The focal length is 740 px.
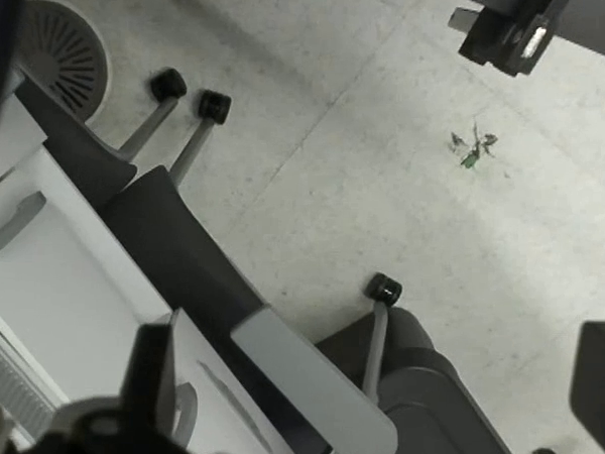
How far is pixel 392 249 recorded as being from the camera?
4.549 feet

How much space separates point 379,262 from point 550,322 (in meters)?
0.343

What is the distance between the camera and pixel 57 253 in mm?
697

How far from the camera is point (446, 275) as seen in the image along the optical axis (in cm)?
140.1

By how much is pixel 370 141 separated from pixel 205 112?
292mm

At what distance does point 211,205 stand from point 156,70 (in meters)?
0.259

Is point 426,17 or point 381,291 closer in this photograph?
point 426,17

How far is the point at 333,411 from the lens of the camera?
27.99 inches

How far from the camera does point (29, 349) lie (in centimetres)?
56.1

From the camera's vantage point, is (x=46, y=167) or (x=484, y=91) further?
(x=484, y=91)

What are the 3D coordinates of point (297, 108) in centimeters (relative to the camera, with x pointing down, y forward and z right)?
(-20.4, 130.1, -1.0)

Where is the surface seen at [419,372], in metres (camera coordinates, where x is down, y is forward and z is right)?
(0.217, 1.101, 0.173)

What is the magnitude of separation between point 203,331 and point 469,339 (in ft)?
2.356

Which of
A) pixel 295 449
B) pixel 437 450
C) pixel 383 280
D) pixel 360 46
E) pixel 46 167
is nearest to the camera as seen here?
pixel 46 167

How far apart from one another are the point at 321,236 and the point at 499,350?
41.8cm

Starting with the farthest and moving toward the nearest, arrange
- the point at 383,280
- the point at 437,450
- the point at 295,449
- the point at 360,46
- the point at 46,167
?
the point at 383,280, the point at 360,46, the point at 437,450, the point at 295,449, the point at 46,167

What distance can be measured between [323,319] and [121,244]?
2.131 ft

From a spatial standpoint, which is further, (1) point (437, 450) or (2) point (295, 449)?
(1) point (437, 450)

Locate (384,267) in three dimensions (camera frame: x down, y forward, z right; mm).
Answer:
(78, 1401, 152)

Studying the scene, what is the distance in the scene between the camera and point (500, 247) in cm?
137.8

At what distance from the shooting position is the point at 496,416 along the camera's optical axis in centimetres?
151.3

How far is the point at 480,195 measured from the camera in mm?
1342

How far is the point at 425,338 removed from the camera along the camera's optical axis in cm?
132.6
